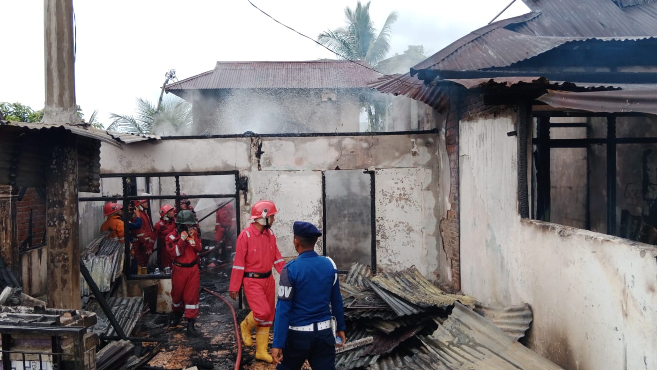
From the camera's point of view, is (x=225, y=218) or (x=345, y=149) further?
(x=225, y=218)

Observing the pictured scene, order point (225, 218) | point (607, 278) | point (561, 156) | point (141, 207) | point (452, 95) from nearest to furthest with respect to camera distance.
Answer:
point (607, 278), point (452, 95), point (561, 156), point (141, 207), point (225, 218)

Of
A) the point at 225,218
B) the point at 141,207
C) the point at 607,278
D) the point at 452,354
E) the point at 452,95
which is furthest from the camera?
the point at 225,218

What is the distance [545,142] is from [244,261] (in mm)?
4186

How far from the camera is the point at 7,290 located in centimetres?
414

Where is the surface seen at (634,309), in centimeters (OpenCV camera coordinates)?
(231, 94, 354)

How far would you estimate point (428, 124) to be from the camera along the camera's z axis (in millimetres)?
8806

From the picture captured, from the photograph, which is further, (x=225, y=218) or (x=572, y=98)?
(x=225, y=218)

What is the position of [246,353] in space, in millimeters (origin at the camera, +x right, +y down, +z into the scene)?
(-1112, 2266, 6194)

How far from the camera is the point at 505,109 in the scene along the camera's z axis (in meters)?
5.63

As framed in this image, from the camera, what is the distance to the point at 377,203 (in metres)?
8.11

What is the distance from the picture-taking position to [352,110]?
18455 millimetres

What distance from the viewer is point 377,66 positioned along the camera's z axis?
88.3 ft

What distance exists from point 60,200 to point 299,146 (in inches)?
164

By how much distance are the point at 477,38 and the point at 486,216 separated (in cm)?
309

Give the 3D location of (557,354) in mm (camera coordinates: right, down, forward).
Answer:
(2279, 1692, 4662)

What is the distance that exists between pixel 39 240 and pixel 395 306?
586 centimetres

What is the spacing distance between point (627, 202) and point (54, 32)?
8.40 metres

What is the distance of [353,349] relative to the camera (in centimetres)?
576

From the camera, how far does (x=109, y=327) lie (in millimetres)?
6561

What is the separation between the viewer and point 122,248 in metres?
8.97

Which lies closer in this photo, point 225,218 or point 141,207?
point 141,207

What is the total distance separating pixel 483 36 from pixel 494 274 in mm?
3888
